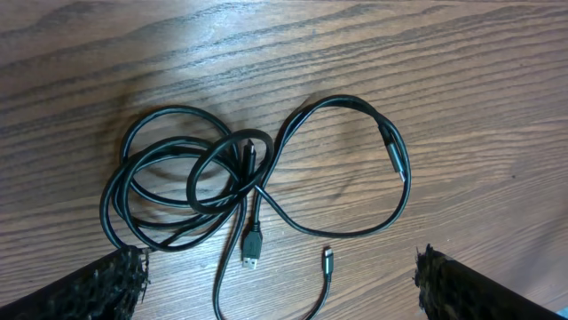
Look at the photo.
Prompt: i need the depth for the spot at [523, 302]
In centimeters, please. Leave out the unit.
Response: 6.2

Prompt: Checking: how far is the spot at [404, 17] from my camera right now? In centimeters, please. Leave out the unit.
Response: 23.0

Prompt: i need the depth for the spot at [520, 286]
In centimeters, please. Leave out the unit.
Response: 48.2

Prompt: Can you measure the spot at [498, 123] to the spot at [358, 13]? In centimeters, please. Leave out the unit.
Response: 21.7

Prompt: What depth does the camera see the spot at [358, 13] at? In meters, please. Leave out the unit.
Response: 0.216

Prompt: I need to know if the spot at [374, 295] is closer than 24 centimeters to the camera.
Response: Nope

